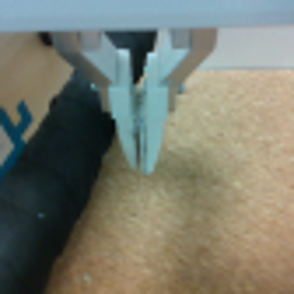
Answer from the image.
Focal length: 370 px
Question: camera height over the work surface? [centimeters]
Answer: 25.0

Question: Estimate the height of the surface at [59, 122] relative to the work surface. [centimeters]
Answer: 7.0

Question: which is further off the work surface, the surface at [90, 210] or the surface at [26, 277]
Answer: surface at [26, 277]

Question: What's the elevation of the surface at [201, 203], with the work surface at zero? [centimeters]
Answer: 0.0

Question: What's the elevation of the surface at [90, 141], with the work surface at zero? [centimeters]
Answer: 5.1

